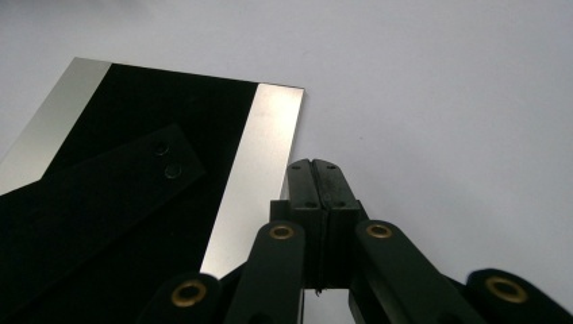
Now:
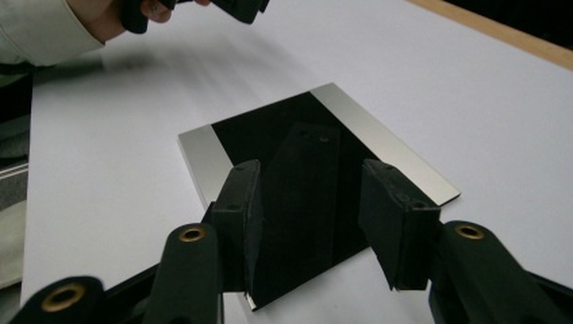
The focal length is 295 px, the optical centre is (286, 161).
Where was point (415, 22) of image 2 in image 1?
out of view
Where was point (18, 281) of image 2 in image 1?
out of view
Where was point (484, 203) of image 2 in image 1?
[383, 100]
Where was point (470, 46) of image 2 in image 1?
out of view
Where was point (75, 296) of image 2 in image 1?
on the gripper
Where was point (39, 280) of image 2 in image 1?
out of view
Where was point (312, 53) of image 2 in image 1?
out of view
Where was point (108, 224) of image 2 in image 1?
out of view
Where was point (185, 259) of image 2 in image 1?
on the gripper
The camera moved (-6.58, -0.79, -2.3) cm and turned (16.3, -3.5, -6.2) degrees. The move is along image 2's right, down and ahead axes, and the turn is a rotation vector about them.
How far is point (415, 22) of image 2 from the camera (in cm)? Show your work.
Same point in image 1: out of view, so can't triangulate
Estimated depth: about 39.9 cm
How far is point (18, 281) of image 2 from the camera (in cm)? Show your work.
Same point in image 1: out of view, so can't triangulate
Estimated depth: about 19.2 cm
